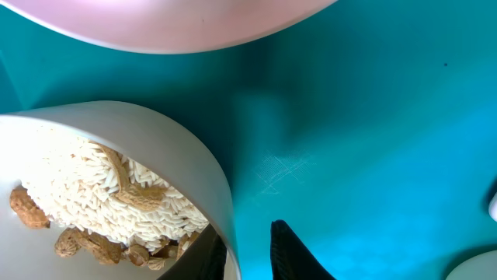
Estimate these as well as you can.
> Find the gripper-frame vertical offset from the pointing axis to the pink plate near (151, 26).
Up: 69mm.
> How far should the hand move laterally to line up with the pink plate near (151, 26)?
Left: 32mm.
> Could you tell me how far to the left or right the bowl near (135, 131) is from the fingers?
Left: 36mm.
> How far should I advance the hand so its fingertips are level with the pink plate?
22mm.
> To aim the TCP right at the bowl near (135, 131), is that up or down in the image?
Up.
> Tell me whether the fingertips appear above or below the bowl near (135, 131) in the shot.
Below.
